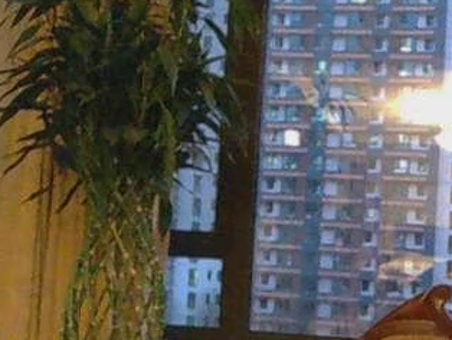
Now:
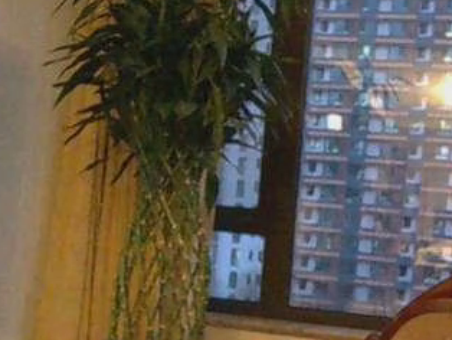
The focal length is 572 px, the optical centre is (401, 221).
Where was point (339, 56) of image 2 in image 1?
[294, 72]
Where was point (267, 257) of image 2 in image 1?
[225, 277]
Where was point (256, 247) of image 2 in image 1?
[215, 267]
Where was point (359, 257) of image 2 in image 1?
[320, 273]
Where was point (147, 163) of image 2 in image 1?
[95, 191]
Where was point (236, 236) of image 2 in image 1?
[193, 259]
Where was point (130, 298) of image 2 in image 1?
[79, 333]
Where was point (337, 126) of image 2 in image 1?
[295, 141]
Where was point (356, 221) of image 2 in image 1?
[316, 237]
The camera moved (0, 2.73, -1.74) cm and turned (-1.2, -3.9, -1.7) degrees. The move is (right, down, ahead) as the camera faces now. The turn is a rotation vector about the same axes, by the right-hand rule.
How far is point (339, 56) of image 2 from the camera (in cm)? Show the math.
Same point in image 1: (294, 72)
Lens distortion: small
Without the rotation = (294, 72) rotated by (1.2, 3.9, 1.7) degrees = (338, 58)
Disparity in y = 58 - 56 = 2 px, too small to triangulate
Estimated depth ~ 239.4 cm
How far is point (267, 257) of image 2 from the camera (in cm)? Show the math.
Same point in image 1: (225, 277)
Lens distortion: small
Without the rotation = (225, 277) rotated by (1.2, 3.9, 1.7) degrees = (266, 259)
Disparity in y = 259 - 257 = 2 px, too small to triangulate
Estimated depth ~ 241.2 cm
